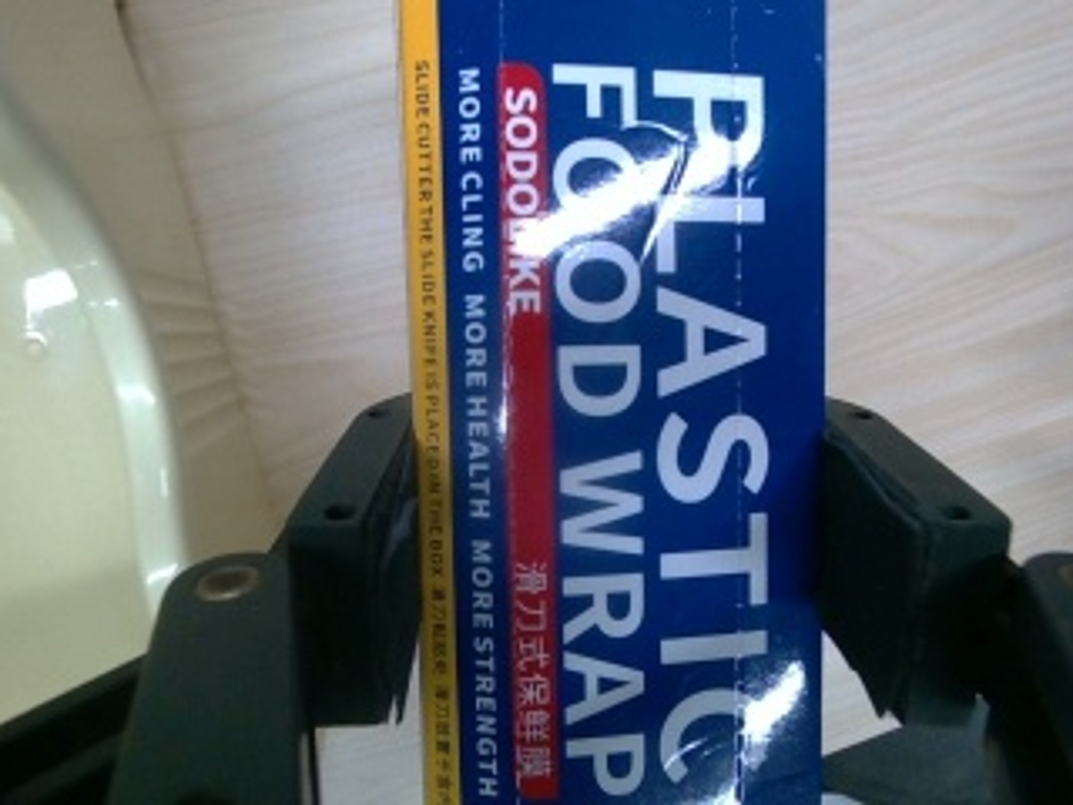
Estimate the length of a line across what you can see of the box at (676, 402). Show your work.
Physical size ≈ 5.0 cm
Edge pixels: (414, 402), (819, 402)
Apparent size = 819 - 414 = 405 px
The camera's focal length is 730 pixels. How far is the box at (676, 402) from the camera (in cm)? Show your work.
Depth = focal length × physical size / apparent size = 730 × 5.0 / 405 = 9.0 cm
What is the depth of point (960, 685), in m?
0.07
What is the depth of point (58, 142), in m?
0.14
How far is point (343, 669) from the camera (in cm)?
7.4
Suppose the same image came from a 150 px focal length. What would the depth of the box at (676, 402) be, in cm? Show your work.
Depth = focal length × physical size / apparent size = 150 × 5.0 / 405 = 1.9 cm
